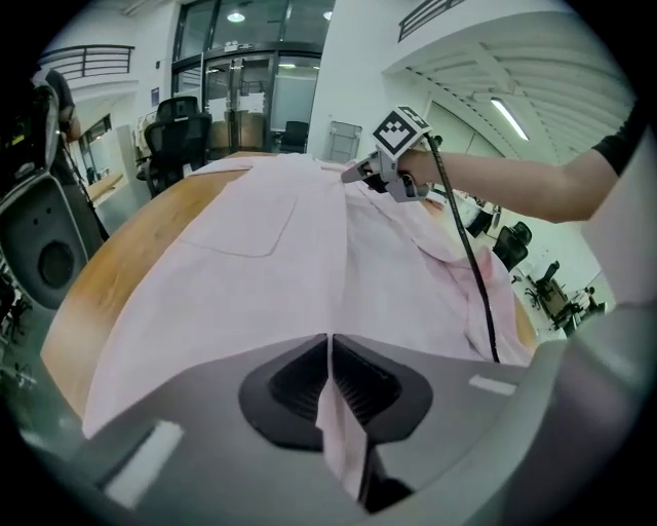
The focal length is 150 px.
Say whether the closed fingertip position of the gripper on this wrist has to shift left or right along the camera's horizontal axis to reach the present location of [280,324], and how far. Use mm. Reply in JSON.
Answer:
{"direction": "left", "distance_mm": 54}

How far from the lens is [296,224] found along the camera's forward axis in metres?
0.262

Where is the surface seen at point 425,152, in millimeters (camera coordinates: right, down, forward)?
(169, -184, 207)

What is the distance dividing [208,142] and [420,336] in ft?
16.011

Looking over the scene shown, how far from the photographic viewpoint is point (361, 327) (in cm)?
16.0

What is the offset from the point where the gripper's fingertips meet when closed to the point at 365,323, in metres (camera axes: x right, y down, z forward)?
(0.036, 0.018, 0.055)

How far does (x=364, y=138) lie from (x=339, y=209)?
3.557 metres

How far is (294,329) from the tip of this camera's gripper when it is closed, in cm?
5.8

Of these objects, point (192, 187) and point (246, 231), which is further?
point (192, 187)

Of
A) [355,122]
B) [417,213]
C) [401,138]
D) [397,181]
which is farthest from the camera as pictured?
[355,122]

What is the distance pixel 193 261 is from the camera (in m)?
0.170

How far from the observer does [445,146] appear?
2.831 m

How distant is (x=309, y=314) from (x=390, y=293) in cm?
11.3

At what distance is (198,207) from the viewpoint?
26.8cm

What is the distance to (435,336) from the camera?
16.2 centimetres

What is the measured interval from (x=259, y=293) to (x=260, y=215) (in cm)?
16.0

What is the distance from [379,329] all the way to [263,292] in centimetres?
13.7

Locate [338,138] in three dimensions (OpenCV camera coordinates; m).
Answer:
(0.242, -2.512, 2.710)

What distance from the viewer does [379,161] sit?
0.250 m

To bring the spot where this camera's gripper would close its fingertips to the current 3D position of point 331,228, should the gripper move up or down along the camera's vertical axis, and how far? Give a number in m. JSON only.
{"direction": "up", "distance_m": 0.109}

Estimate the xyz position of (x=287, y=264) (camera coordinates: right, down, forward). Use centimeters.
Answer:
(-5.1, 0.6, 20.0)

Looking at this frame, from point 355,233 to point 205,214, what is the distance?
281mm

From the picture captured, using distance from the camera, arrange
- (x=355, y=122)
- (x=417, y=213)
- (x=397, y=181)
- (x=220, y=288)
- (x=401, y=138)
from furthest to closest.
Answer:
(x=355, y=122)
(x=417, y=213)
(x=397, y=181)
(x=401, y=138)
(x=220, y=288)

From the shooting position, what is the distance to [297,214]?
0.284 m

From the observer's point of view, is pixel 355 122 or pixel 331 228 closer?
pixel 331 228

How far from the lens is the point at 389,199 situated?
0.416 meters
